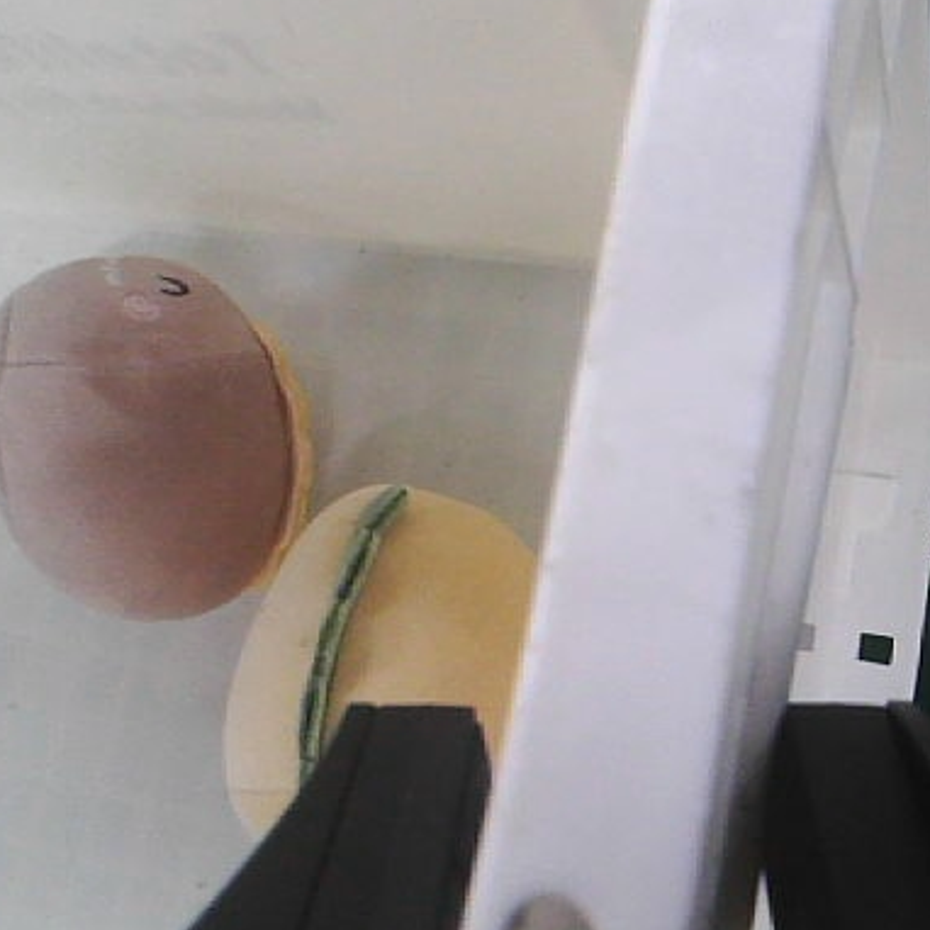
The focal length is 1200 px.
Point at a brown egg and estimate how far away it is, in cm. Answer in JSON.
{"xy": [135, 407], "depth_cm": 27.6}
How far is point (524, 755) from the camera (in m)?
0.077
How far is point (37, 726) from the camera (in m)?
0.349
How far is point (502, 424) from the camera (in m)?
0.345
